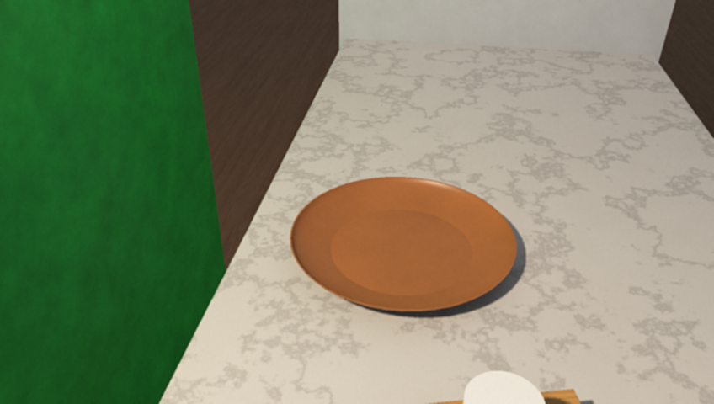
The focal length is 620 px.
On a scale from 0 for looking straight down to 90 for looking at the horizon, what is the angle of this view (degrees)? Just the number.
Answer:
57
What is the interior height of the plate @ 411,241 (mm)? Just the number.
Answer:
17
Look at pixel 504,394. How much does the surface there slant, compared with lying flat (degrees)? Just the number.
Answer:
0
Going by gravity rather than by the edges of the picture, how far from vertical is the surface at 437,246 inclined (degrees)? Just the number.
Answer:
90
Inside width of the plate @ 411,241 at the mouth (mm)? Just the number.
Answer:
204
